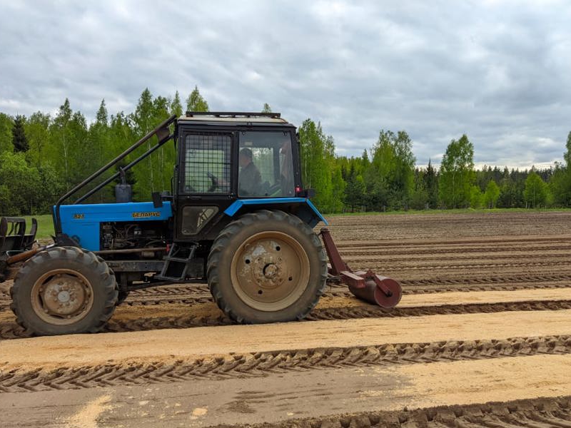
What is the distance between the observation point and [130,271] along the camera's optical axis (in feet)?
19.0

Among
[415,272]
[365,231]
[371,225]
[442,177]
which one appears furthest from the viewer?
[442,177]

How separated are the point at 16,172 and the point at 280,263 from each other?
4085 centimetres

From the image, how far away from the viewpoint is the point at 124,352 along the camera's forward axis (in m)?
4.64

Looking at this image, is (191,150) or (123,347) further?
(191,150)

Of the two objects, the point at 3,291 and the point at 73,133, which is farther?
the point at 73,133

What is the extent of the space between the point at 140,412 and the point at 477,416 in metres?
2.50

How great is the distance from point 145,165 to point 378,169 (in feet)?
120

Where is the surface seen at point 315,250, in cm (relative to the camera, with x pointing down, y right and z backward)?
(46, 37, -571)

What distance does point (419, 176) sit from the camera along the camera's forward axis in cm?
7364

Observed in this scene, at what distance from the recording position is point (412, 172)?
194 ft

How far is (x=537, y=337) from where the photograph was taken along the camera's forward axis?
505cm

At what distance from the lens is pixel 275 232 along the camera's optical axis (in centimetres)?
561

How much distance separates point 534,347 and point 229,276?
135 inches

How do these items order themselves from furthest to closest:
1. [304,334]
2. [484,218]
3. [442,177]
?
[442,177] > [484,218] > [304,334]

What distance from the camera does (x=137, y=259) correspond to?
590cm

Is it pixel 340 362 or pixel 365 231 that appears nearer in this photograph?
pixel 340 362

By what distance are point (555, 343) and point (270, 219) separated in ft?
11.2

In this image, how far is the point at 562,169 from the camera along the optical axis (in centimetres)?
6018

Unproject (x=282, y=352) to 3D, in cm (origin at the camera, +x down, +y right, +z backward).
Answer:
(140, -3, -459)

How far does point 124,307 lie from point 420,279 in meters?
5.81

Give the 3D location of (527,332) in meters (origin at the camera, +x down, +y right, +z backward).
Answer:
(1.37, 2.80, -5.30)

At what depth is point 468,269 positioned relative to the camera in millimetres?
10529
